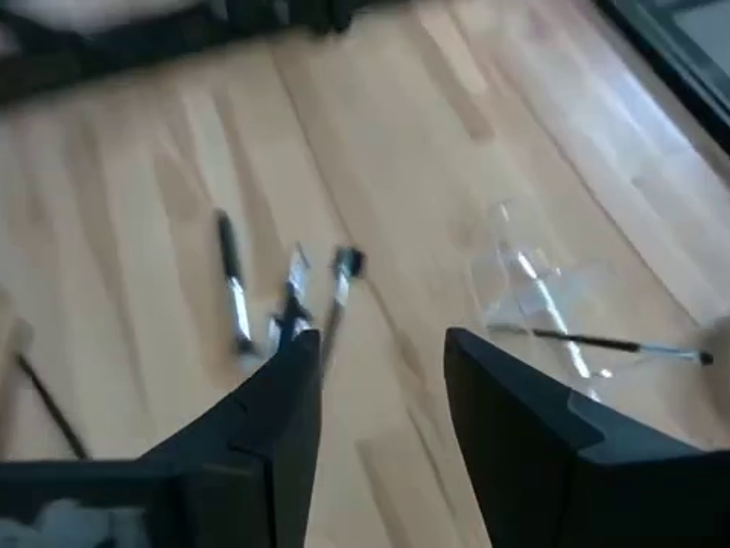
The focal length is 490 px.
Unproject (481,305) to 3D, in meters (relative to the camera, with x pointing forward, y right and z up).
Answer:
(0.397, 0.092, -0.025)

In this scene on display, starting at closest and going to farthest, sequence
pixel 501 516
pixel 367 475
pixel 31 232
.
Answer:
pixel 501 516 < pixel 367 475 < pixel 31 232

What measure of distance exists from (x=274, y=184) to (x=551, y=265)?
249mm

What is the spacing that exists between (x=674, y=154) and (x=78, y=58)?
58.3 centimetres

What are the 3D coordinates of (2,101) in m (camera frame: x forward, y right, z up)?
(0.486, -0.370, 0.176)

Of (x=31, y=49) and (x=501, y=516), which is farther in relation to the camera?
(x=31, y=49)

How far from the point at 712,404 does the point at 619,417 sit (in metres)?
0.373

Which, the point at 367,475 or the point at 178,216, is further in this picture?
the point at 178,216

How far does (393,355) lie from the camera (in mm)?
379

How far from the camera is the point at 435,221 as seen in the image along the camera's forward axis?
431 millimetres

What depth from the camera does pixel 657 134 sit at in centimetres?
47.2

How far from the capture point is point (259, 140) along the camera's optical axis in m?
0.470

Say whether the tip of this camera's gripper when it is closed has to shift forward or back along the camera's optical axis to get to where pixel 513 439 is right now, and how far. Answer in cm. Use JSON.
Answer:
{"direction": "back", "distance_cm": 3.4}

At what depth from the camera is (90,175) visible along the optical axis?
17.85 inches

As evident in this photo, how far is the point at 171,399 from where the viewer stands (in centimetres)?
36.3

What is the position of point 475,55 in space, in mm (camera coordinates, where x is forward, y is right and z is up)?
(517, 114, 226)

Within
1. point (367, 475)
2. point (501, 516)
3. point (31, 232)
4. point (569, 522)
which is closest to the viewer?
point (569, 522)

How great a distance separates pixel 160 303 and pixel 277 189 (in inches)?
5.57

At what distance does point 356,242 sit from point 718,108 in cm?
36.0

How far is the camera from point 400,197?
44.2 centimetres

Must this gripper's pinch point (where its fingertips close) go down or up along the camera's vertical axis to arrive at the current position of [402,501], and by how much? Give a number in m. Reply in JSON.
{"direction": "down", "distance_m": 0.135}

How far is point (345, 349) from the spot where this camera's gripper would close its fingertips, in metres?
0.275

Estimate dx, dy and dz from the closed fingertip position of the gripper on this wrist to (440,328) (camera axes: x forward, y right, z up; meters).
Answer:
(0.280, 0.052, -0.024)

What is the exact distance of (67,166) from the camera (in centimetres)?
45.8

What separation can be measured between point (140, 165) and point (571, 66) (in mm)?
439

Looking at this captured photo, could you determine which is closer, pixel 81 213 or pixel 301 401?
pixel 301 401

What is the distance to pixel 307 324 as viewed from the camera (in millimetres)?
387
